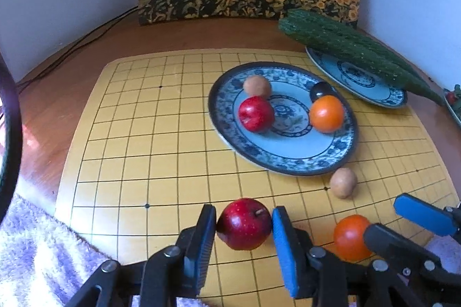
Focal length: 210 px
measured depth of the red apple at 242,232 ... 4.3 inches
object width the red apple at 242,232 ... 1.2 inches
Euclidean the red apple at 242,232–the yellow grid mat at 168,142 ... 4.1 inches
